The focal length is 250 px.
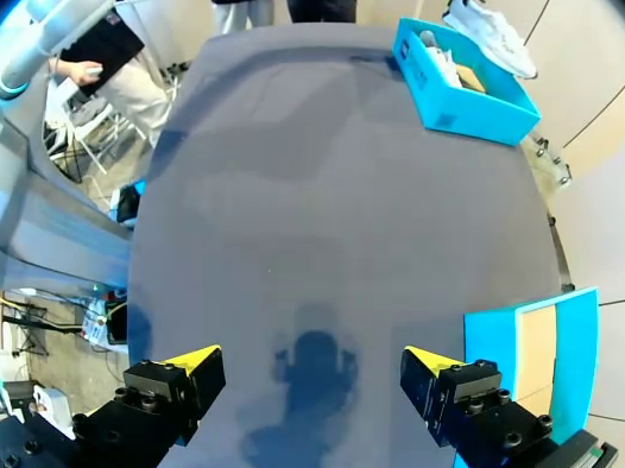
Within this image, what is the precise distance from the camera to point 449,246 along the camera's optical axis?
1.353 ft

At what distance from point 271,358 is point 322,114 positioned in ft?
1.628

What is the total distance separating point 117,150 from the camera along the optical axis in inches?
60.77

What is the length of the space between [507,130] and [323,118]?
0.459 metres

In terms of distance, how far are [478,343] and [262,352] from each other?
0.359 metres

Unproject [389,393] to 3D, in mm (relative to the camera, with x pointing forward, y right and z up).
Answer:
(335, 127, -258)

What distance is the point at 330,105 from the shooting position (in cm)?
52.3

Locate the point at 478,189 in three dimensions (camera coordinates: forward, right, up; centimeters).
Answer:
(45.1, 35.6, 10.6)

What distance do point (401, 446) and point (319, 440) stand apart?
0.489 feet

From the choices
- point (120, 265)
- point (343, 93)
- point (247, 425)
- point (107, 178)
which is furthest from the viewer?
point (107, 178)

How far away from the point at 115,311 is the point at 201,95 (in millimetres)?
885

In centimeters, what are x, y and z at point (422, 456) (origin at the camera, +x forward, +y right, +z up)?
(28.5, 20.4, -39.9)

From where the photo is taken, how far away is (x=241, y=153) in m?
0.483

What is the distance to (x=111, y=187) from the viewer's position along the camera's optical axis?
1427 millimetres

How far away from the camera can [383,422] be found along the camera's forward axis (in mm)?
317

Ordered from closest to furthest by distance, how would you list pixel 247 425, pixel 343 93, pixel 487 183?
pixel 247 425
pixel 487 183
pixel 343 93

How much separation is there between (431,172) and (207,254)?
18.20 inches

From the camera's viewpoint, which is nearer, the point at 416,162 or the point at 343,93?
the point at 416,162

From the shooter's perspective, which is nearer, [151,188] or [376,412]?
[376,412]

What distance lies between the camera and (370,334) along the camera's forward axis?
0.369m

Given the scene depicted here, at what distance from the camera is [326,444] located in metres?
0.307

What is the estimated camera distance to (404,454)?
0.954 feet
